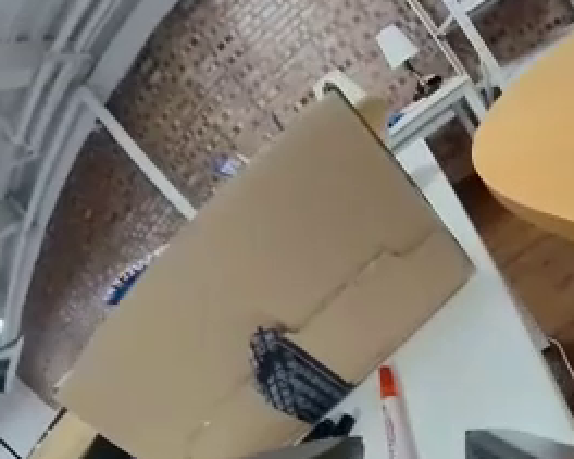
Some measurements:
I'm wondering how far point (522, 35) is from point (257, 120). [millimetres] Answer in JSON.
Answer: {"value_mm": 1830}
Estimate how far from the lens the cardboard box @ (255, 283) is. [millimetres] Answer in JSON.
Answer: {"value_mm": 167}
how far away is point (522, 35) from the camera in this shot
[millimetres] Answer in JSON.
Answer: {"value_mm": 1560}
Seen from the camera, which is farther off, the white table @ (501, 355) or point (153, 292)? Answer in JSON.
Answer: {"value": "point (153, 292)"}
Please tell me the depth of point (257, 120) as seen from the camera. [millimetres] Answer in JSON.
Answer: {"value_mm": 2315}
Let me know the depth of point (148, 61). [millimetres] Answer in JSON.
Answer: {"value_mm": 2346}
